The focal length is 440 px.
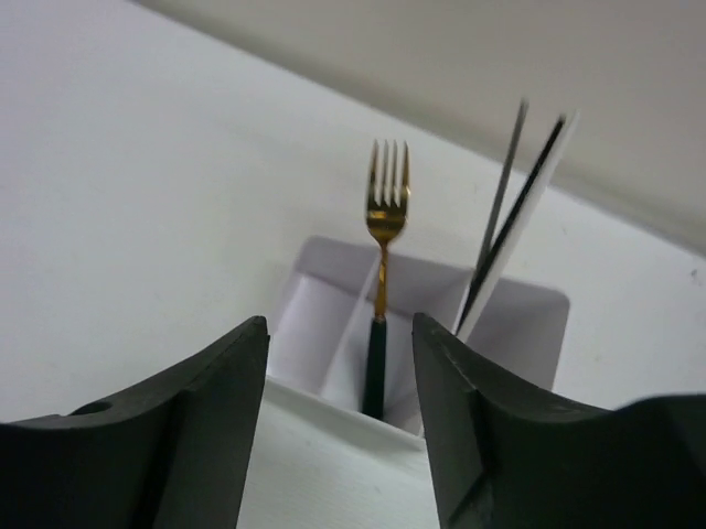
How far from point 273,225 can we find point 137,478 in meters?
0.302

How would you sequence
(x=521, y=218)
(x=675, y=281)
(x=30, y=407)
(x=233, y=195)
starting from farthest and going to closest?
(x=675, y=281)
(x=233, y=195)
(x=30, y=407)
(x=521, y=218)

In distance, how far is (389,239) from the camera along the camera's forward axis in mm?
252

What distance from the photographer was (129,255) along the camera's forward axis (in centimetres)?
33.0

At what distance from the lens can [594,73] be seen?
0.312 m

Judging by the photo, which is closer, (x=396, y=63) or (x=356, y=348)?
(x=356, y=348)

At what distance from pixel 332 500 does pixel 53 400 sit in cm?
20.0

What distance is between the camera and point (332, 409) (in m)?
0.311

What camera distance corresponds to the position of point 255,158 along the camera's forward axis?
0.373m

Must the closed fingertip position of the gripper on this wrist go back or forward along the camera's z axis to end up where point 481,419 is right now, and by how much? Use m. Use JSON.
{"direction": "back", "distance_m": 0.079}

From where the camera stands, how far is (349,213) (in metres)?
0.369

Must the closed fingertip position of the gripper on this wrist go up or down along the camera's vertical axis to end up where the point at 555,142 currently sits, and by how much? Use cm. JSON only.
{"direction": "up", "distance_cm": 7.4}

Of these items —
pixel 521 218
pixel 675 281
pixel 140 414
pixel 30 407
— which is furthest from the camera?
pixel 675 281

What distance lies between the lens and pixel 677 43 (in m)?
0.274

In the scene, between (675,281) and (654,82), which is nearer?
(654,82)

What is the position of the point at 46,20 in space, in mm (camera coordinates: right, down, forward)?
(-279, -224, 390)

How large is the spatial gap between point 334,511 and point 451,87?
343 mm

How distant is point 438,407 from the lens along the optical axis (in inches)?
4.11

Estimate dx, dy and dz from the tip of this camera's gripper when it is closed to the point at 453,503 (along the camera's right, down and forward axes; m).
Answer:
(0.026, 0.030, -0.058)

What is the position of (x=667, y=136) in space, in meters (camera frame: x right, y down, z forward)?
(0.243, -0.102, 0.335)

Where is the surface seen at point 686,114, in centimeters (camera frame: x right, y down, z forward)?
(24.2, -11.2, 31.4)

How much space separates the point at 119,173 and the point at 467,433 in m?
0.362

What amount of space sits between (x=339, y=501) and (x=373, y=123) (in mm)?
313

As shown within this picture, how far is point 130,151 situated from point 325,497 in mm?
310

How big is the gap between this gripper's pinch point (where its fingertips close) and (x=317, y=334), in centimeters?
18.3

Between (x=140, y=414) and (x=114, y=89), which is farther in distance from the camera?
(x=114, y=89)

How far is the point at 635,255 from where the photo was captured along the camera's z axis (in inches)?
15.58
